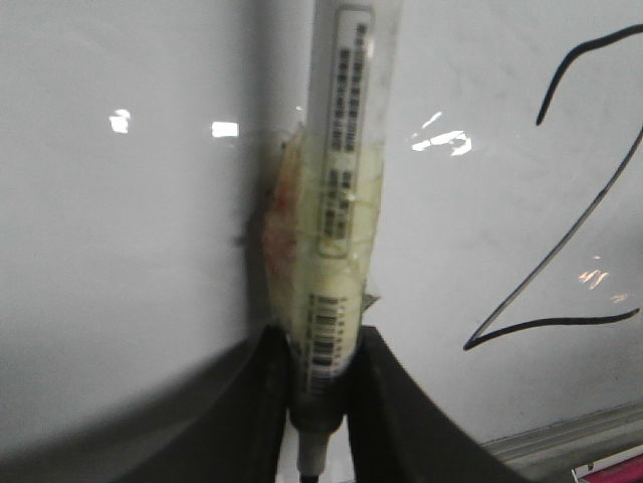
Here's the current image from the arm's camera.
With depth held fixed, what translation aligns the gripper with the marker seen at column 337, row 253? Answer in a sentence.
=> For a straight-on approach to the marker seen at column 337, row 253, shift the end effector 0.3 centimeters to the right and 3.6 centimeters up.
